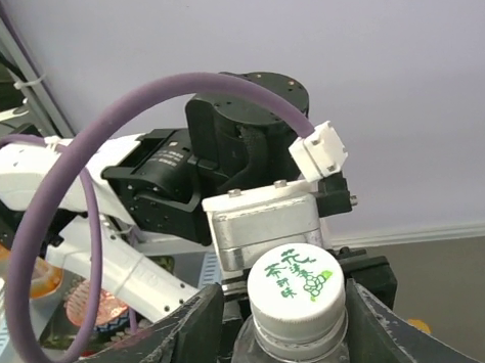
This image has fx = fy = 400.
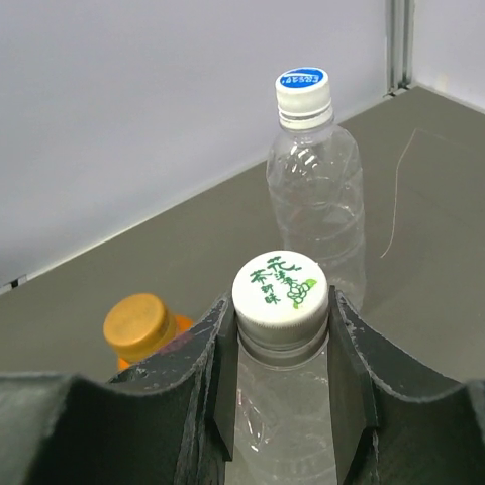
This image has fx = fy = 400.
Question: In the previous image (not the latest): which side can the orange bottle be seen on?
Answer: Left

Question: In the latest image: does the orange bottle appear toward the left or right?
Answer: Left

